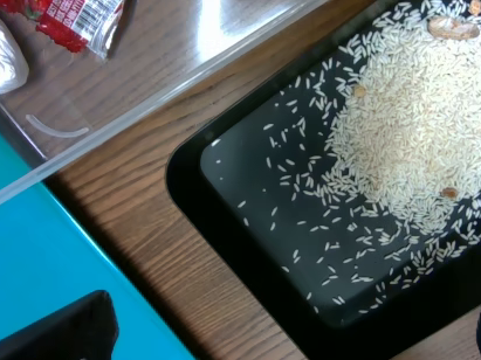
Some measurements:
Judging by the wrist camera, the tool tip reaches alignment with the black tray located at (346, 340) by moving down.
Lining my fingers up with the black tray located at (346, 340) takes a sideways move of 3.7 centimeters right.
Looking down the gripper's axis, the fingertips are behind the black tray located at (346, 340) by 12.7 centimeters.
